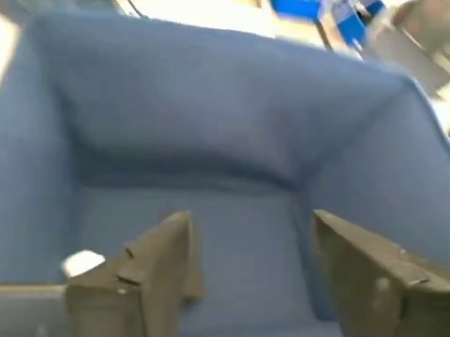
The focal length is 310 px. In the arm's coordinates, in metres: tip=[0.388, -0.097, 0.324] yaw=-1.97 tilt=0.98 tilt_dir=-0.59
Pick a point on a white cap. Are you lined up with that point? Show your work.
White cap: pixel (83, 260)
Spot straight below the gripper: (155, 331)
Offset right in the picture ≈ -0.094 m
Offset up in the picture ≈ 0.066 m
Picture right, in the arm's axes = (cos(yaw), sin(yaw)) = (cos(-1.97), sin(-1.97)) = (-0.389, -0.921)
Picture up, in the arm's axes = (-sin(yaw), cos(yaw)) = (0.921, -0.389)
Move = offset right × picture right + offset up × picture up = -0.094 × (-0.389, -0.921) + 0.066 × (0.921, -0.389) = (0.097, 0.061) m
Target = tip + move = (0.388, -0.097) + (0.097, 0.061) = (0.485, -0.036) m
Distance to move = √(0.097² + 0.061²) = 0.115 m
Lined up (within 0.02 m)? 0.115 ≥ 0.02, so no
